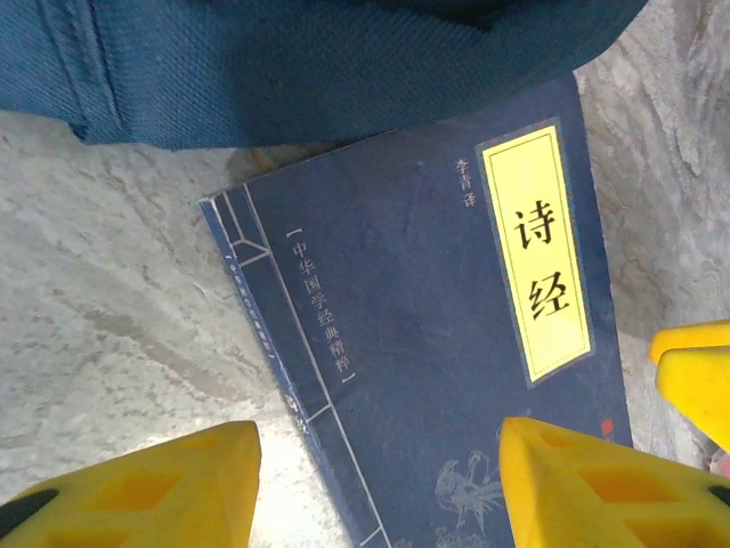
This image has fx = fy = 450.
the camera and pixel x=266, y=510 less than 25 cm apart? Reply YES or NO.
YES
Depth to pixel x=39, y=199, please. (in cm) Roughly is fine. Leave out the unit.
10
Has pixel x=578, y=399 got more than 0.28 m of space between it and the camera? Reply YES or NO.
NO
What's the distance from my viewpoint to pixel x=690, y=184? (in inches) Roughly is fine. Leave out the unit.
10
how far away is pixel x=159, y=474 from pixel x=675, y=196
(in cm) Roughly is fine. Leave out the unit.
29
